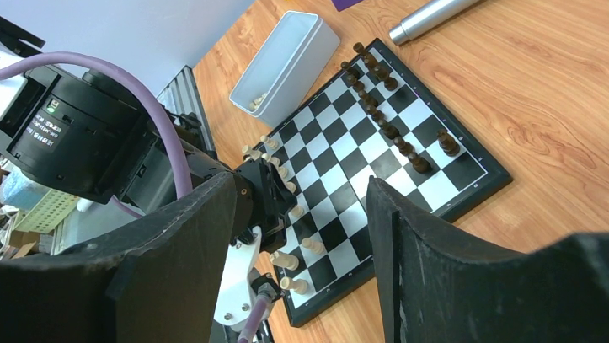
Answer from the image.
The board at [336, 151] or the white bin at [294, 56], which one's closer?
Looks like the board.
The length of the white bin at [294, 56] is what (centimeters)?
I make the white bin at [294, 56] about 18.3 centimeters.
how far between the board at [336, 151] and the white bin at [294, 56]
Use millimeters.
About 172 millimeters, straight-line.
